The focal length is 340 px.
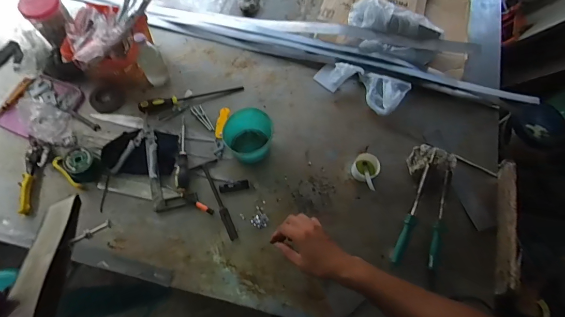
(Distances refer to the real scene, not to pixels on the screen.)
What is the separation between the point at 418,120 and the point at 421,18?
1.063 feet

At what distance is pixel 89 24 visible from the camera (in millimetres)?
939

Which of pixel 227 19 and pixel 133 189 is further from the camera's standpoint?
pixel 227 19

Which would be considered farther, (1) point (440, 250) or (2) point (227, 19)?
(2) point (227, 19)

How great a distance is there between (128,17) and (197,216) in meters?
0.574

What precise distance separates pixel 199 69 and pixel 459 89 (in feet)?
2.673

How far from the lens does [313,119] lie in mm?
977

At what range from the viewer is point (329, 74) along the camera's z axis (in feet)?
3.337

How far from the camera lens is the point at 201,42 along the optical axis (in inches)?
42.30

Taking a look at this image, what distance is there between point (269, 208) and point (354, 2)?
73.2cm

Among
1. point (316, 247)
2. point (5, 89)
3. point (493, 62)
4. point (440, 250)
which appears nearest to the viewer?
point (316, 247)

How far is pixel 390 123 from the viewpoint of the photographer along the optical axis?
1.007 metres

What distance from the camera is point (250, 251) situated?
0.855 metres

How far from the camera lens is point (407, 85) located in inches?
39.67

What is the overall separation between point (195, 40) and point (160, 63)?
184mm

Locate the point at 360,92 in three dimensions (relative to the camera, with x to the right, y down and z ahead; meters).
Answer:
(0.241, -0.203, 1.037)

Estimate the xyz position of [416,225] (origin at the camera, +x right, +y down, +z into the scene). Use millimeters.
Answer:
(341, 172, 858)

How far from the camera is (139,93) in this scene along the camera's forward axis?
101.1 centimetres

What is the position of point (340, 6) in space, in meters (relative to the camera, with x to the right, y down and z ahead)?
(0.189, -0.498, 1.103)

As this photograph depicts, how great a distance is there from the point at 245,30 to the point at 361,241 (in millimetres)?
740

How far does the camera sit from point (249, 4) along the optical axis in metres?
1.112

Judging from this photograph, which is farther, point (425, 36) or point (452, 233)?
point (425, 36)

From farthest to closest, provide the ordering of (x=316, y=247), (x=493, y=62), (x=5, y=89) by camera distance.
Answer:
(x=493, y=62)
(x=5, y=89)
(x=316, y=247)
